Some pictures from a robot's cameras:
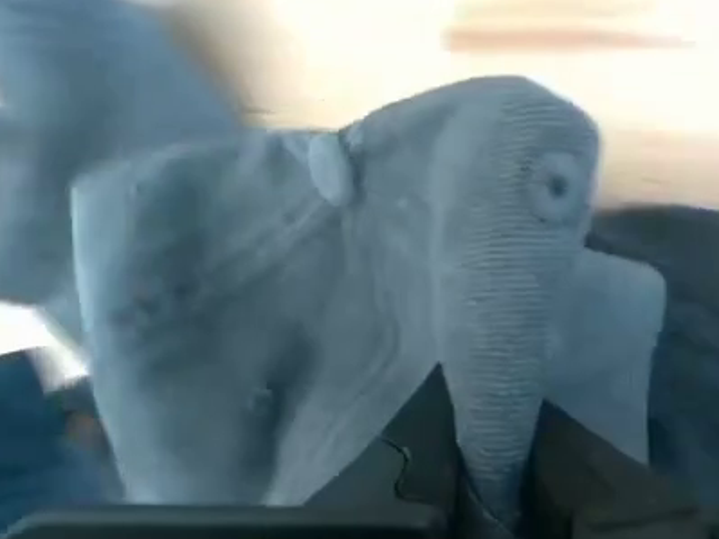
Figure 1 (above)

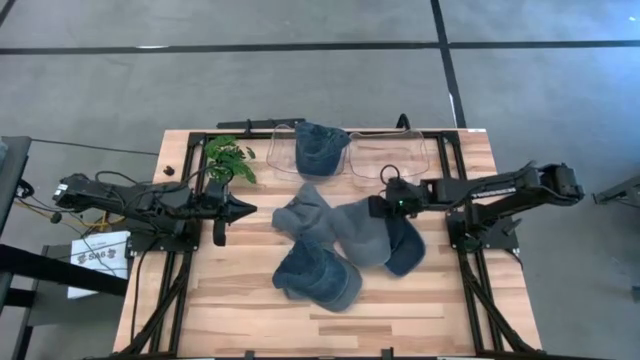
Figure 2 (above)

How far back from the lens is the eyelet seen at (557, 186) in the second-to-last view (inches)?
3.2 in
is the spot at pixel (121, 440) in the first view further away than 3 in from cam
yep
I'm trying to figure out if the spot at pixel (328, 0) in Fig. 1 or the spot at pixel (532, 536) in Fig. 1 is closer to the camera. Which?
the spot at pixel (532, 536) in Fig. 1
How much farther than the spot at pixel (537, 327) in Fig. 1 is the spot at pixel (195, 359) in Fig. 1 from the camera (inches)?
2.7 in
